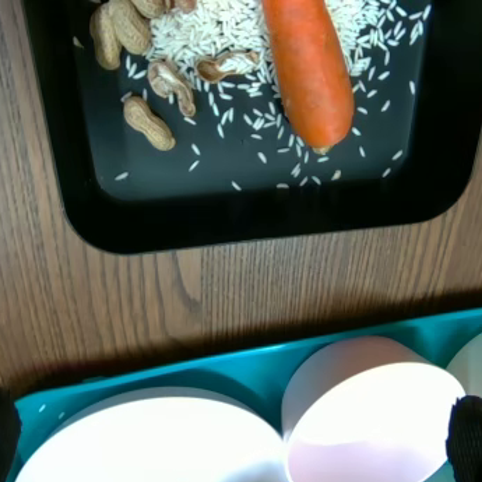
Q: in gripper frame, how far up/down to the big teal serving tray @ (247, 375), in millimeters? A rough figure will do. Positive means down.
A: 126
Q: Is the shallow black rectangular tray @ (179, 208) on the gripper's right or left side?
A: left
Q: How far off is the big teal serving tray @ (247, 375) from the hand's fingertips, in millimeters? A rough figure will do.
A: 201
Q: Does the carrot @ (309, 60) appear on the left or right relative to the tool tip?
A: right
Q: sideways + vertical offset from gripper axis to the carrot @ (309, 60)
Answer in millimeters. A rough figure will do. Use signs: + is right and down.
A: [31, -61]
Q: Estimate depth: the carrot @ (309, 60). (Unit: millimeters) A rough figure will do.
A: 185
